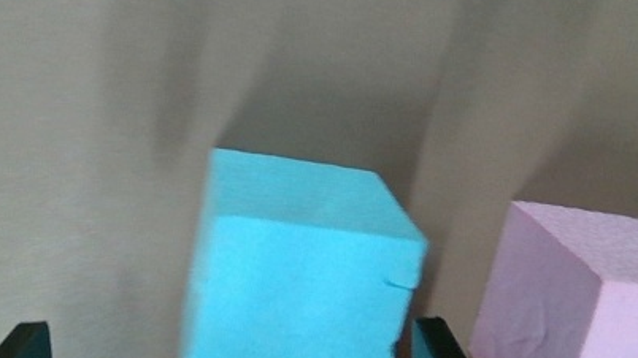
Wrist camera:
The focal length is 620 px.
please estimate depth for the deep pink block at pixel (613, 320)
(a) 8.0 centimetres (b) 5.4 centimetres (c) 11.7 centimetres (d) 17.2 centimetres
d
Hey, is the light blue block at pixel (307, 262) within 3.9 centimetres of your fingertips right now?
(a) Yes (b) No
a
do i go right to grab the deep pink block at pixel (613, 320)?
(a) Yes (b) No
a
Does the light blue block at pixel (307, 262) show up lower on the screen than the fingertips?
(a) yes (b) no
b
